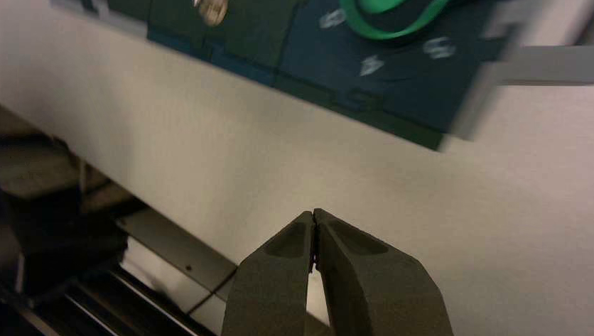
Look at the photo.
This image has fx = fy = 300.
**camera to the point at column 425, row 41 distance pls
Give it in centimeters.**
roughly 14.2 centimeters

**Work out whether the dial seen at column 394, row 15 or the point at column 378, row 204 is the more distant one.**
the point at column 378, row 204

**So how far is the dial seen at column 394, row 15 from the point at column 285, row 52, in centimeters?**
roughly 6.3 centimeters

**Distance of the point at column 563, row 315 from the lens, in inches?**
roughly 8.8 inches

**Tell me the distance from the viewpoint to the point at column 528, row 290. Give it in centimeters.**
roughly 22.8 centimeters

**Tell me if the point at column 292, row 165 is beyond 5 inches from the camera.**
yes

